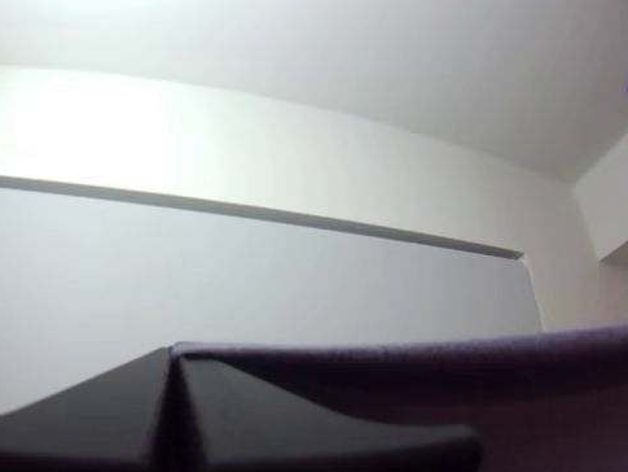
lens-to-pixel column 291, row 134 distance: 49 in
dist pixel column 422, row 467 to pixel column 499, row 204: 61 in
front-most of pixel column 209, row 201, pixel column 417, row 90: Pixel column 209, row 201
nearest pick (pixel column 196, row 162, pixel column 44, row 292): Pixel column 44, row 292
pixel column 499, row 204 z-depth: 57 in
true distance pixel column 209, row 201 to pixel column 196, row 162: 5 in
